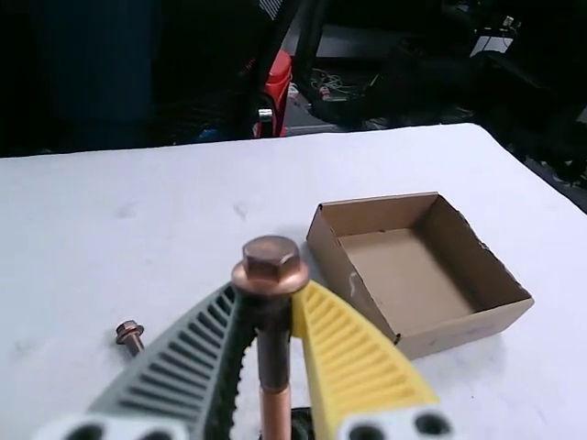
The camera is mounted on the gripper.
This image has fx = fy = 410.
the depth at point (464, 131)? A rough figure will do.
~71 centimeters

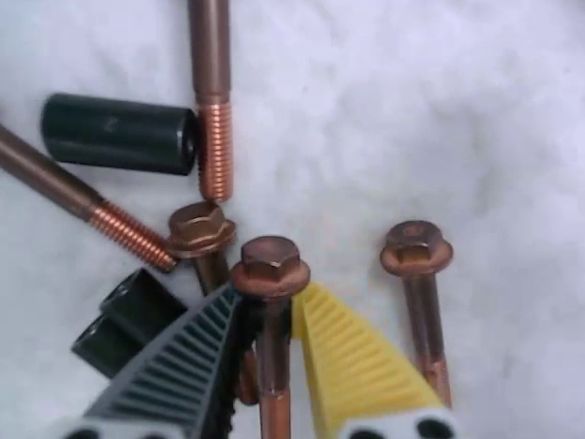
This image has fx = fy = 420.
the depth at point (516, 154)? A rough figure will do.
~12 centimeters

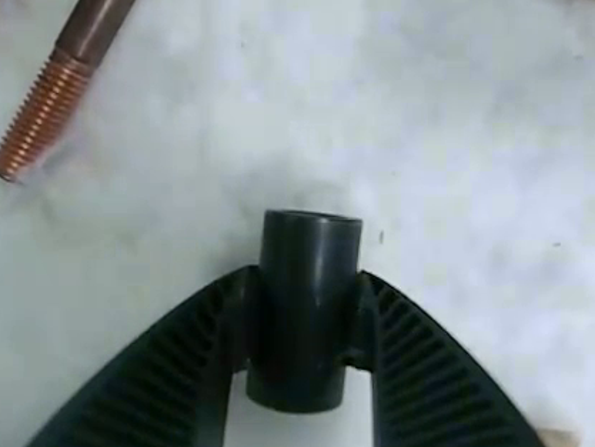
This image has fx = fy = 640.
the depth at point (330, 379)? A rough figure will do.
~12 centimeters

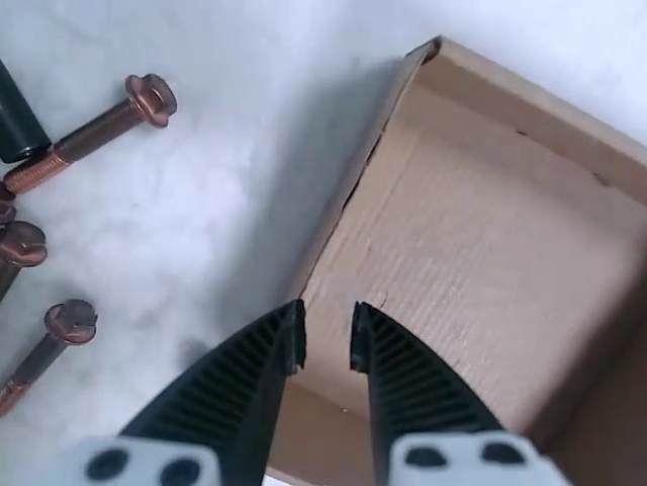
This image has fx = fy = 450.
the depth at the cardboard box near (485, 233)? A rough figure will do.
~19 centimeters

